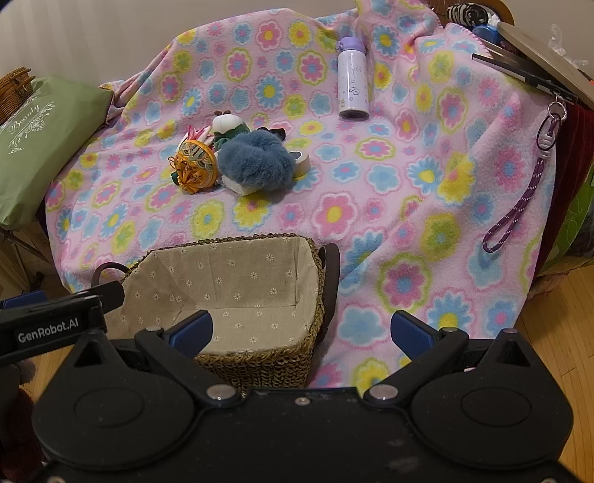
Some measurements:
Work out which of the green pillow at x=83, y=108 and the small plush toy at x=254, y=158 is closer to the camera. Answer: small plush toy
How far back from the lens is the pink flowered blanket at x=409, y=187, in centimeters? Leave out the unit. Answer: 35.4
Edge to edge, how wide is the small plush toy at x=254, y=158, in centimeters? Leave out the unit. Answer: 10.4
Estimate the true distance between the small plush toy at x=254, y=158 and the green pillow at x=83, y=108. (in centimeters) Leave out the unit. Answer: 56.8
